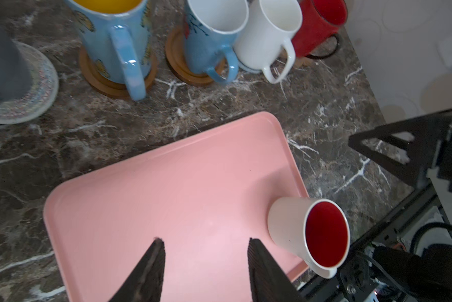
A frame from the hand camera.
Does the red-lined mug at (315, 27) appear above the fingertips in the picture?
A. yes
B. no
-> A.
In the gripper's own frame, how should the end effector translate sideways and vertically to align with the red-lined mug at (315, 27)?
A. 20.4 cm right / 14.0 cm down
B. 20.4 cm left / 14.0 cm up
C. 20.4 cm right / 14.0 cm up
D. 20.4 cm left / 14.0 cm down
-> C.
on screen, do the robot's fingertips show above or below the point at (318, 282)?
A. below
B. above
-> B.
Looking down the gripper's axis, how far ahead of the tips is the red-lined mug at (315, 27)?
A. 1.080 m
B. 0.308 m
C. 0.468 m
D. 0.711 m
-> B.
